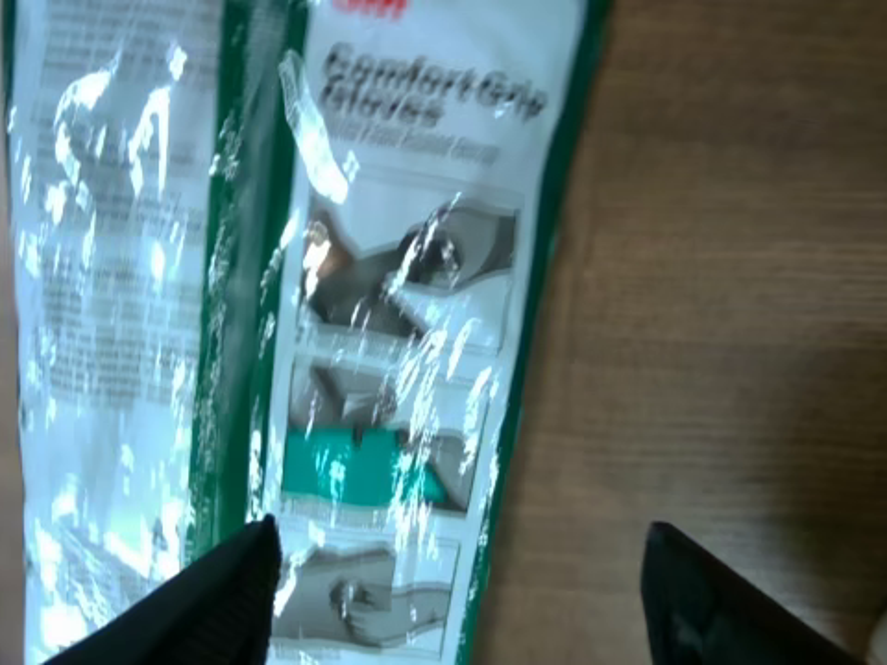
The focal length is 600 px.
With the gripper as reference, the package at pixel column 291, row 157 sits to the left.
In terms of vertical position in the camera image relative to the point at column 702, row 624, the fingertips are further up.
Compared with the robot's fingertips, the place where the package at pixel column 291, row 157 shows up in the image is higher.
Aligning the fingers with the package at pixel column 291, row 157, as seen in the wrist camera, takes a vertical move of 4.8 cm up.
